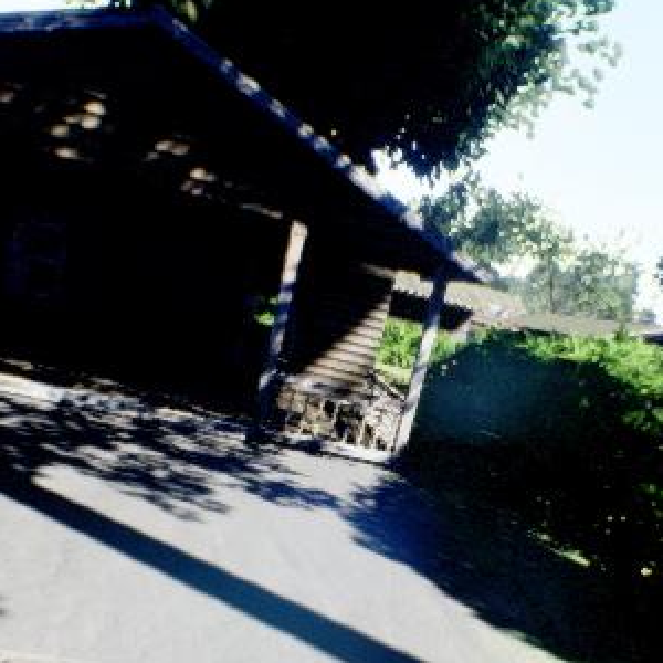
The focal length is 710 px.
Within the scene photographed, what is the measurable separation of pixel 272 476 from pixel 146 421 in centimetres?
279

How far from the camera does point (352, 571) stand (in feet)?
22.7

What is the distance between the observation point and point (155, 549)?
6499 mm

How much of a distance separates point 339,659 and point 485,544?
4.30 metres

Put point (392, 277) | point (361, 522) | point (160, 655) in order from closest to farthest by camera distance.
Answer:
1. point (160, 655)
2. point (361, 522)
3. point (392, 277)

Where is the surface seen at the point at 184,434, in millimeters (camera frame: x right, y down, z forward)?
(-2257, 1705, 11391)

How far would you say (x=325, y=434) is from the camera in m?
13.5

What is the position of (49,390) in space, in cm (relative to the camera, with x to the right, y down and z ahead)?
(-430, 103, 1163)

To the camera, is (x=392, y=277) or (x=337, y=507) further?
(x=392, y=277)

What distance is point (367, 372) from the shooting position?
1706 centimetres

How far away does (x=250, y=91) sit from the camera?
11.3 metres

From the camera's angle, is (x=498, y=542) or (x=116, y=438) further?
(x=116, y=438)

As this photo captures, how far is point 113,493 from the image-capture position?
7.81 meters

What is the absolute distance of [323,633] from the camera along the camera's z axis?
543 centimetres

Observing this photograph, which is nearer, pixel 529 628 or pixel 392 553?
pixel 529 628

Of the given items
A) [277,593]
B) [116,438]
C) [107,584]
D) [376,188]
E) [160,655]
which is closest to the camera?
[160,655]

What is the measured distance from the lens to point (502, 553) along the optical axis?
8610 mm

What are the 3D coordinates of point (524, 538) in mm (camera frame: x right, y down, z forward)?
(2795, 2993, 9589)

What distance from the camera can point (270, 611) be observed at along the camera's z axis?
565cm

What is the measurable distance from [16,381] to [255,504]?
16.8ft

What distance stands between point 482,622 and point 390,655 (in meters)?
1.43

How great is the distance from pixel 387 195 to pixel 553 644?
291 inches

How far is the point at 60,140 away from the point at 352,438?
22.3 ft
